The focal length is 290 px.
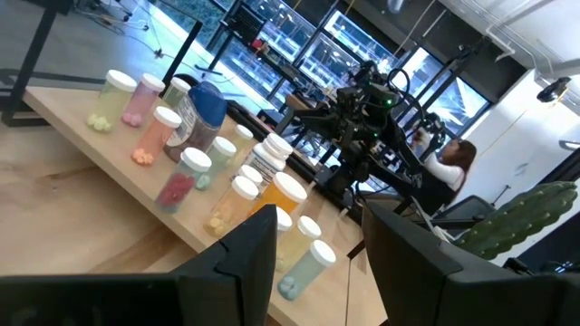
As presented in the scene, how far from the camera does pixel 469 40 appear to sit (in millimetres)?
3511

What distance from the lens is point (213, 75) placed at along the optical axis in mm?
3715

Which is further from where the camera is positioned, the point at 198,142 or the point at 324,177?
the point at 324,177

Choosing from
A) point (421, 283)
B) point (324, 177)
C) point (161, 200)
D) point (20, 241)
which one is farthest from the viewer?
point (324, 177)

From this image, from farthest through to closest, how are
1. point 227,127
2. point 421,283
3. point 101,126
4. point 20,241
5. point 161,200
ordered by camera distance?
point 227,127
point 101,126
point 161,200
point 20,241
point 421,283

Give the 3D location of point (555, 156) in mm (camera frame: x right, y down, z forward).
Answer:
(3150, -116, 3475)

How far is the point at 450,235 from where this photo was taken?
2.122ft

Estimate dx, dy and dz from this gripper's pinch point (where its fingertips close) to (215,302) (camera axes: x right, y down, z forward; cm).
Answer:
(-2.3, 0.3, -6.2)

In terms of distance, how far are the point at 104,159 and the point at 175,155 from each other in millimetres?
81

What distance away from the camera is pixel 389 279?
0.082m

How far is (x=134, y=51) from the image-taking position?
306.0 centimetres

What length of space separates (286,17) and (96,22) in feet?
6.693

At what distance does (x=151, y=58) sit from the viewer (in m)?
3.215

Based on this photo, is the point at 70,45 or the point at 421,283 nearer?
the point at 421,283

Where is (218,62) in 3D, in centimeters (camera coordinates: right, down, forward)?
(-95.8, -133.3, 378.3)

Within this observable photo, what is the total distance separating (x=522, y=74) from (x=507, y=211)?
389.3 centimetres

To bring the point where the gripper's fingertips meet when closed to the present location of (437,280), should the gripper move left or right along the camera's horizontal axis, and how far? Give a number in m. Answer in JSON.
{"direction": "right", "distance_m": 0.019}

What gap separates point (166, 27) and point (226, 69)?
3.754 feet

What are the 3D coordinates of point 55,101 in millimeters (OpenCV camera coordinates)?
(-232, -63, 284)

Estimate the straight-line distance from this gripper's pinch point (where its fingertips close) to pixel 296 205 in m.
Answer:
0.233

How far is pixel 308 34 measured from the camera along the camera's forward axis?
11.554 feet

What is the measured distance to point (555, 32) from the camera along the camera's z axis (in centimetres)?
281.2

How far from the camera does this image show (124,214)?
0.289 metres

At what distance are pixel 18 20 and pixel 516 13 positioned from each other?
432.4 cm

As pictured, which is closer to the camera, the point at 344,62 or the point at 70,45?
the point at 70,45

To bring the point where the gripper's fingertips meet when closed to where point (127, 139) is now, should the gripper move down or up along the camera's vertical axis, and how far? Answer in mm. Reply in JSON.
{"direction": "up", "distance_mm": 47}

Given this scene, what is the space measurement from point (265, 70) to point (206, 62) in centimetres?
83.4
